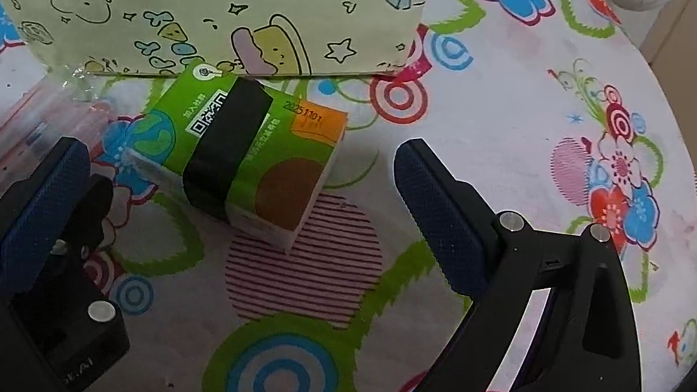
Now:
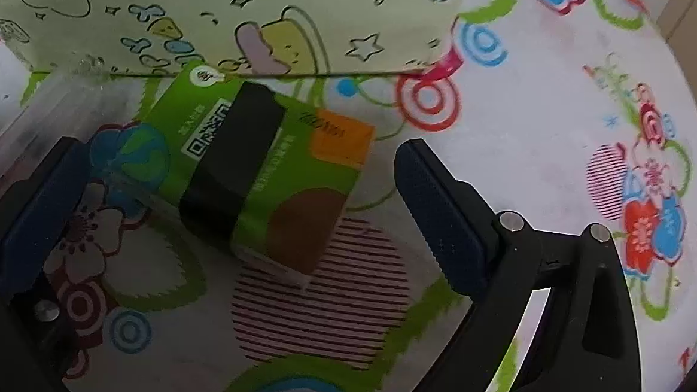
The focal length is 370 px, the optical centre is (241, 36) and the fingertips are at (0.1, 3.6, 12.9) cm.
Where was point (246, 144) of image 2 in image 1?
[239, 125]
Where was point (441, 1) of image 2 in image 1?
[404, 9]
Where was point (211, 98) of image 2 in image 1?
[211, 89]
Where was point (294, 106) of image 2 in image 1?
[280, 96]
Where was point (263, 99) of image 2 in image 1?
[254, 90]
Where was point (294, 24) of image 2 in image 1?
[280, 29]
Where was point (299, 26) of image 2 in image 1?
[284, 32]
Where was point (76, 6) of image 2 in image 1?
[98, 12]
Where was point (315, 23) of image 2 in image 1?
[297, 29]
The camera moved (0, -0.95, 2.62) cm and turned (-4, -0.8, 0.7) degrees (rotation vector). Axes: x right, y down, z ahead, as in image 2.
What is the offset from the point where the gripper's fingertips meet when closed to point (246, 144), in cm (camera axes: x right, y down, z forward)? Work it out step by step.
In image 1: (239, 125)
Lens distortion: small
Corrected for the turn = (239, 125) rotated by (4, 0.8, -0.7) degrees = (245, 98)
Shift in y = 98 - 144 = -46 px
Pixels from centre = 98 - 36 = 62 px
Depth = (focal length * move down - pixels from centre * move ahead) / shift = (370 * (-0.95) - 62 * 2.62) / (-46) = (-351.5 - 162.44) / (-46) = -513.94 / (-46) = 11.2 cm
Right of the camera = (x - centre x) * depth / focal length = (246 - 241) * 11.2 / 370 = 0.2 cm
Down from the camera = (y - centre y) * depth / focal length = (144 - 36) * 11.2 / 370 = 3.3 cm
From the fingertips = (right, down, depth) - fingertips = (0.2, 3.3, 11.2) - (0.1, 3.6, 12.9) = (0.1, -0.3, -1.7) cm
Between the fingers? yes
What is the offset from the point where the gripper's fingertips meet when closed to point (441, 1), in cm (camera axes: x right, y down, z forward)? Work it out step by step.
In image 1: (404, 9)
Lens distortion: too large to triangulate
Estimated depth ≈ 11.2 cm
Right of the camera ≈ 6.8 cm
Down from the camera ≈ -1.2 cm
From the fingertips = (right, down, depth) - fingertips = (6.8, -1.2, 11.2) - (0.1, 3.6, 12.9) = (6.7, -4.8, -1.7) cm
Between the fingers? no
